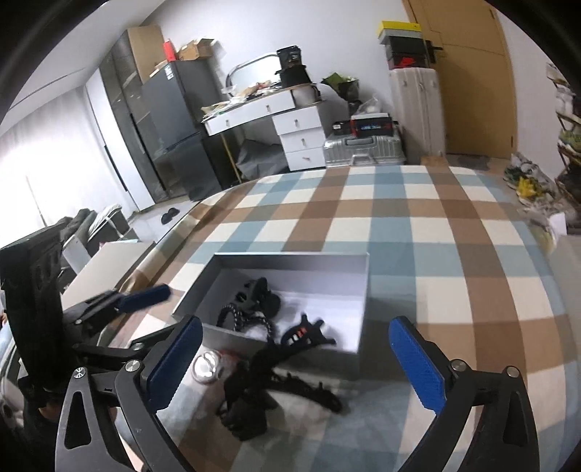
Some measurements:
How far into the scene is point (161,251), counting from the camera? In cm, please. around 40.5 cm
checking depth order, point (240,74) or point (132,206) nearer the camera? point (240,74)
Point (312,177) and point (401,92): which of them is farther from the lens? point (401,92)
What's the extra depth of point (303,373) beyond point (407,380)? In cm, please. around 3.3 cm
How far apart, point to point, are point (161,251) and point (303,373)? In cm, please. around 38.0 cm
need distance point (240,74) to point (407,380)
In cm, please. around 231.9 cm
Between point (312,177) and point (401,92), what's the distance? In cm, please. around 106.9 cm
